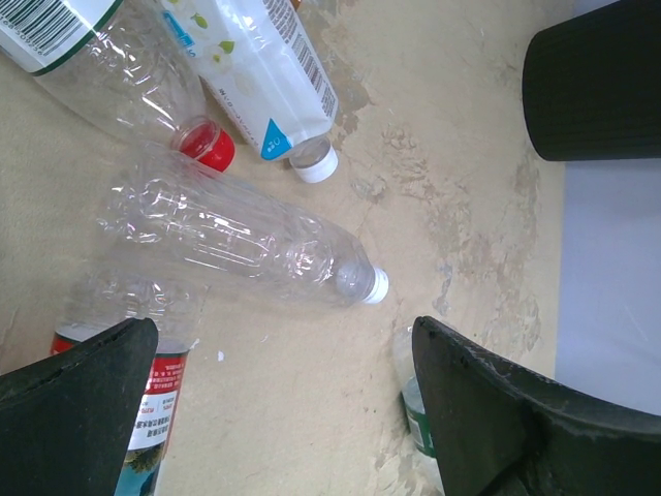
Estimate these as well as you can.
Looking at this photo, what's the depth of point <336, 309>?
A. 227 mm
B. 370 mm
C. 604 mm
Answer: B
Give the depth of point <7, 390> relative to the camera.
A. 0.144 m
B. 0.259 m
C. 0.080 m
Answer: C
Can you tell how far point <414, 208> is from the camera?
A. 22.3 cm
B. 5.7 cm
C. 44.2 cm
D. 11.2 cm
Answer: C
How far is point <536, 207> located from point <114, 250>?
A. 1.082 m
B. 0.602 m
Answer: B
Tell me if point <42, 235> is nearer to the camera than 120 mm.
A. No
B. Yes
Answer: A
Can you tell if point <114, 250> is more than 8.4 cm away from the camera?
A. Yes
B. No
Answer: A
